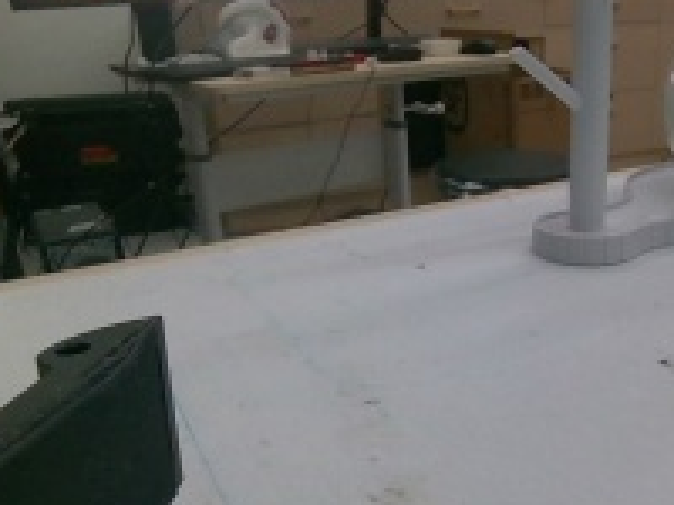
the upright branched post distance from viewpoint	0.36 metres
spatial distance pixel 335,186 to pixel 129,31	1.06 metres
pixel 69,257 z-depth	1.66 metres
